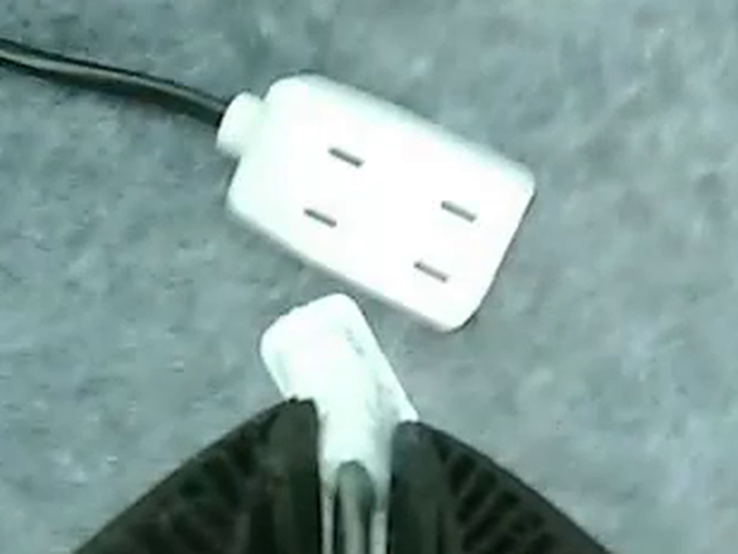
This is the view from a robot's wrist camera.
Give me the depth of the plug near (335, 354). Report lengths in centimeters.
15.0 cm
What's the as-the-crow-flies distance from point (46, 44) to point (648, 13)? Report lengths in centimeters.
11.2 cm
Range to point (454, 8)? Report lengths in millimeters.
190 mm
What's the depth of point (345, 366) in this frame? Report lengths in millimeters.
149 mm
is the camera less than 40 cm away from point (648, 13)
yes
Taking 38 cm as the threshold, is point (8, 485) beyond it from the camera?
no
